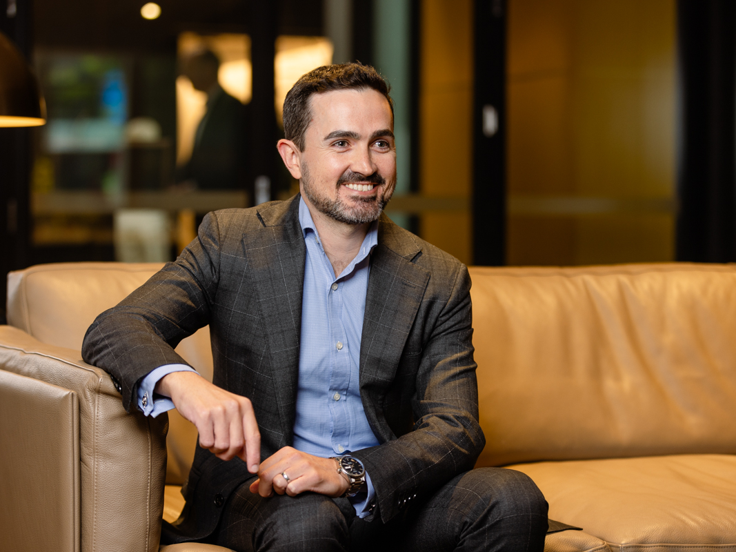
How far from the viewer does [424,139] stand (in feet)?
14.6

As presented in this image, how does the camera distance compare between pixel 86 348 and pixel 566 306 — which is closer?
pixel 86 348

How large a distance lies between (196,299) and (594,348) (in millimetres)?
1145

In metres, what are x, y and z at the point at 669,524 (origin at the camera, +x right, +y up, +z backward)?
(0.60, -0.50, -1.61)

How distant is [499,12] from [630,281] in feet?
8.22

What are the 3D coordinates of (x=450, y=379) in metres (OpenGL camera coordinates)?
(0.15, -0.19, -1.52)

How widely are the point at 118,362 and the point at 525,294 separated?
1198 millimetres

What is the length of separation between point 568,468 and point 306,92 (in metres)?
1.12

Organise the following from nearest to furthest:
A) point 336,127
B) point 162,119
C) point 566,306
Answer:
point 336,127 < point 566,306 < point 162,119

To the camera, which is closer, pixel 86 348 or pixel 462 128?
pixel 86 348

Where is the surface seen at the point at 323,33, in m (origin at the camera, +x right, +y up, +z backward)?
(-0.23, 1.25, -4.15)

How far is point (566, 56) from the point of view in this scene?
4616 mm

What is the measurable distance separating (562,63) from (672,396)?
2907 mm

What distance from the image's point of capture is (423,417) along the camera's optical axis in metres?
1.45

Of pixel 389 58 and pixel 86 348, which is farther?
pixel 389 58

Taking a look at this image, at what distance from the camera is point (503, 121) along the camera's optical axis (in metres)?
4.34

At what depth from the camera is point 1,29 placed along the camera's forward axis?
3599mm

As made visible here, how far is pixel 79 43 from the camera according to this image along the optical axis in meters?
3.85

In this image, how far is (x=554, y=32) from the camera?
4.55m

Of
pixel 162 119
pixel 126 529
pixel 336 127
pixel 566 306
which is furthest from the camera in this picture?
pixel 162 119

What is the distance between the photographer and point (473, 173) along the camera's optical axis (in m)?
4.38

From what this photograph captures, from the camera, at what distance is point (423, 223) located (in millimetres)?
4419

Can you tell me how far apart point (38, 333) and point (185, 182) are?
2284mm
